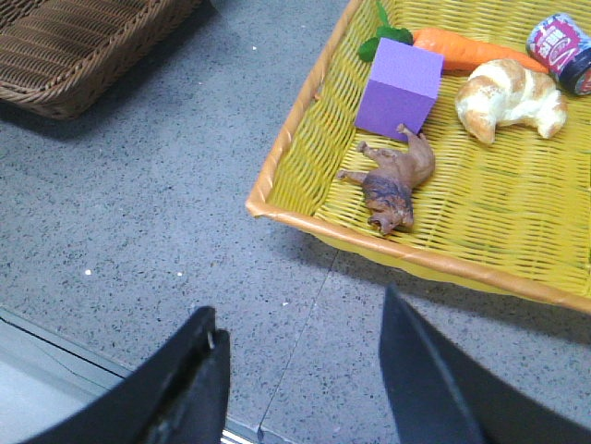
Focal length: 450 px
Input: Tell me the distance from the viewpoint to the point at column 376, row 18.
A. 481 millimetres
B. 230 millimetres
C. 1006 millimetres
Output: A
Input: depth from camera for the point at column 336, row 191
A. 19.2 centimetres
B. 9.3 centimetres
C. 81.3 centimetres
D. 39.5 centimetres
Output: D
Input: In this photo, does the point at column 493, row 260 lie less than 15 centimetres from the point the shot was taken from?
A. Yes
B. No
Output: B
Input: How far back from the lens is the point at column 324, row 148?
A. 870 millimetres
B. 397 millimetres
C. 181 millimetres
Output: B
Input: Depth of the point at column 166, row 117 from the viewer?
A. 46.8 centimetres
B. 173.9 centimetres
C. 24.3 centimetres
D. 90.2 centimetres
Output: A
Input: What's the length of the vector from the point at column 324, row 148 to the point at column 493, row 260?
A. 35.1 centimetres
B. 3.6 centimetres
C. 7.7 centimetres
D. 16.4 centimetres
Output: D
